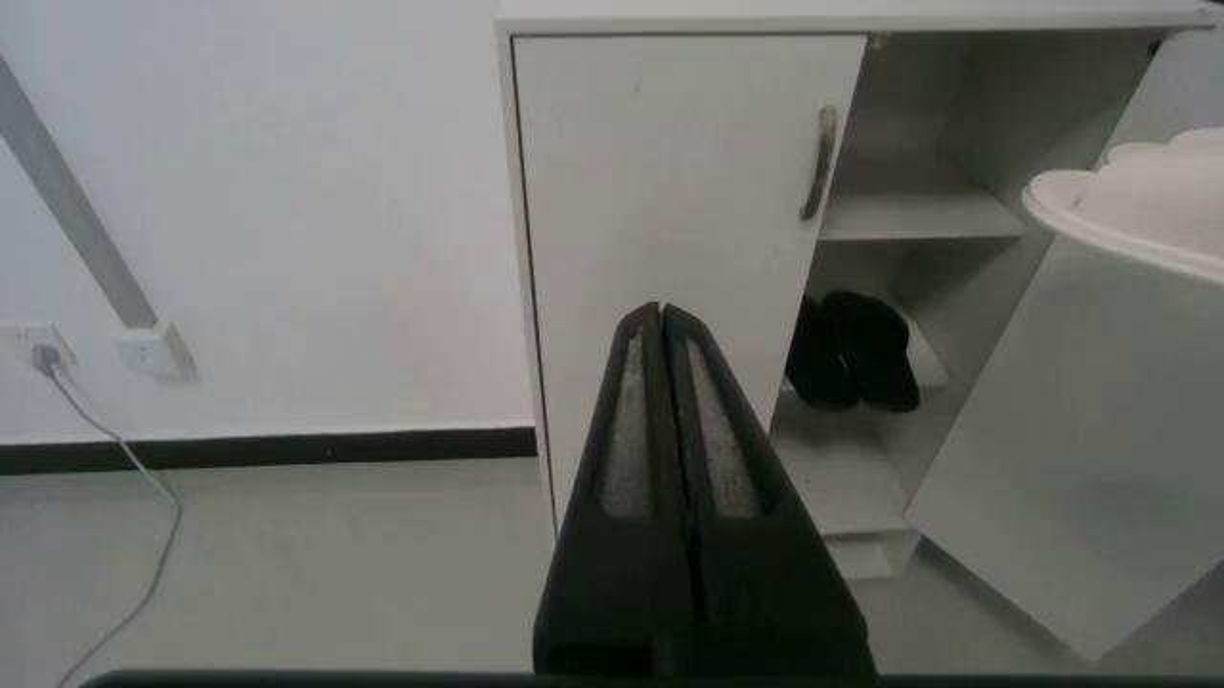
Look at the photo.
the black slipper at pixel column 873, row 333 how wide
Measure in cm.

About 9.1 cm.

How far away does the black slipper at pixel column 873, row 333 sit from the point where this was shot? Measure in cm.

82.7 cm or so.

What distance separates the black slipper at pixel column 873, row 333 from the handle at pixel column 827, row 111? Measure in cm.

Approximately 42.5 cm.

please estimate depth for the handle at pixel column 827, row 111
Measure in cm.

I'd estimate 47.8 cm.

